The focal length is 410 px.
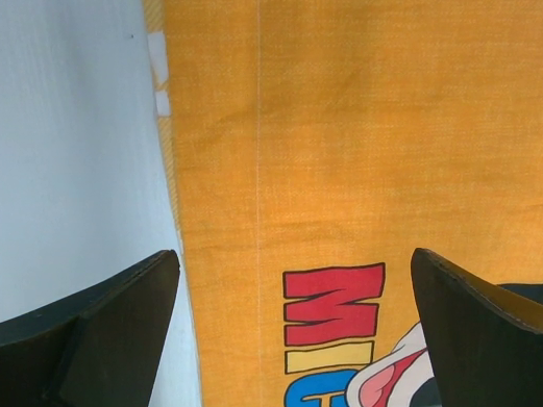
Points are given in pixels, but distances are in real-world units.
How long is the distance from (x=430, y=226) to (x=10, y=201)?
26.2cm

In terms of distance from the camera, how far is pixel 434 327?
4.83 inches

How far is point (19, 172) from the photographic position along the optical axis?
0.748ft

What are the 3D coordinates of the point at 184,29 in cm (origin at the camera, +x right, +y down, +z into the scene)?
(-4.3, -8.6, 20.3)

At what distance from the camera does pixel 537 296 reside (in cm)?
32.5

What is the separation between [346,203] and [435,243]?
79 mm

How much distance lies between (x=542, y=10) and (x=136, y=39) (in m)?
0.219

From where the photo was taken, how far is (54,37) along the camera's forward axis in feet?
0.654

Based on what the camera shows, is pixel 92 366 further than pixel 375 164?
No

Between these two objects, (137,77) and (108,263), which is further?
(108,263)

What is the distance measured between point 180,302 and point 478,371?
22.3cm

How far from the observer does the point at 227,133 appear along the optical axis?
0.755ft

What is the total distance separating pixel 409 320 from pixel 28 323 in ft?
0.962

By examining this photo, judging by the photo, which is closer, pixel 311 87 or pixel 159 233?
pixel 311 87

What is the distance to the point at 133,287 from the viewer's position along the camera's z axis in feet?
0.366

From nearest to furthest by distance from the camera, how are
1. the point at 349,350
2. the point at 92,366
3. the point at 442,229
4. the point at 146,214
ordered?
the point at 92,366, the point at 146,214, the point at 442,229, the point at 349,350

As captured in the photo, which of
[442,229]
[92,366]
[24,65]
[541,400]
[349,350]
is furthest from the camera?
[349,350]

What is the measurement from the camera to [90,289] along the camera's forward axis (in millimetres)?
106

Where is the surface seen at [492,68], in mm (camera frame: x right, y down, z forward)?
(129, -79, 230)

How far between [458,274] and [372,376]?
27.3cm

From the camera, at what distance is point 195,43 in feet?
0.679

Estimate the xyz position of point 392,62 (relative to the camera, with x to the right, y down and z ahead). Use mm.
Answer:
(67, -78, 222)

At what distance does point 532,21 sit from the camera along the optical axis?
220mm
